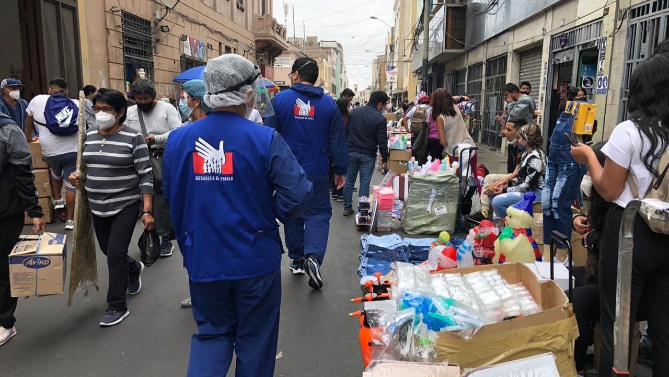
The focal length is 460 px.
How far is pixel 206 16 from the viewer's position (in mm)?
16828

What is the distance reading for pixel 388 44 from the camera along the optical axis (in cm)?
7612

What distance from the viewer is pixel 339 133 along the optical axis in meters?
4.63

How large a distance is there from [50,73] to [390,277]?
922 cm

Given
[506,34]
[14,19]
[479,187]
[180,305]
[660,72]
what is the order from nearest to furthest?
[660,72]
[180,305]
[479,187]
[14,19]
[506,34]

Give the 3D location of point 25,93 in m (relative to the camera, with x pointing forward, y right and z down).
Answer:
(8.77, -5.90, -1.82)

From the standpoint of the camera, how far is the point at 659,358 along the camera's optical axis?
7.06 feet

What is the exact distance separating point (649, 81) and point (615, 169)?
0.42m

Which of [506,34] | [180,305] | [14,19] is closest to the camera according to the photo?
[180,305]

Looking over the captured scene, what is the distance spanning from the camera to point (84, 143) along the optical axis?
145 inches

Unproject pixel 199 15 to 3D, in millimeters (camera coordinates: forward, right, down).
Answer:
(16219, -4756, -6095)

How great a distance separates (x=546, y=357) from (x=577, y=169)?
8.60ft

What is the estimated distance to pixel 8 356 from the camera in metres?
3.30

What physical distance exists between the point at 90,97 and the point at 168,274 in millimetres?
4444

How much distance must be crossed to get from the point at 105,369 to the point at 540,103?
433 inches

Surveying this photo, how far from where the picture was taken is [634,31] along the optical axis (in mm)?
7227

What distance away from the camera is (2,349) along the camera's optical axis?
340 cm

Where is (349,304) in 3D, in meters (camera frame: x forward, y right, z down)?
(4.08, 0.14, 1.03)

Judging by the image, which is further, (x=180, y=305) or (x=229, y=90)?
(x=180, y=305)

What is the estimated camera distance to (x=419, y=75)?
32.3 meters

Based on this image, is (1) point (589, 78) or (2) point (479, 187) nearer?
(2) point (479, 187)

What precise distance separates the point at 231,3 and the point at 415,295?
20.4 meters

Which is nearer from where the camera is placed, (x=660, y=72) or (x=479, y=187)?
(x=660, y=72)
